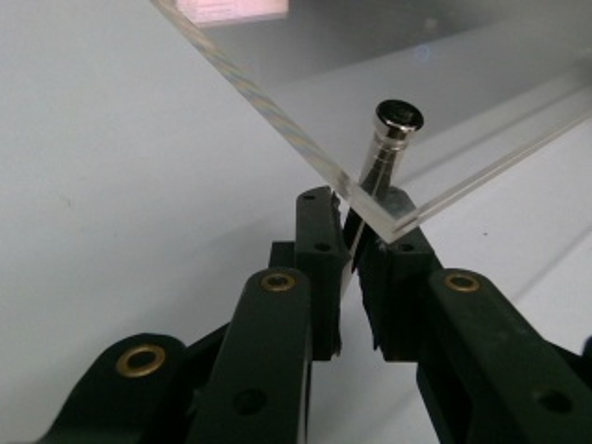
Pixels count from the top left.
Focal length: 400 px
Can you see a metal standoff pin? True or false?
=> True
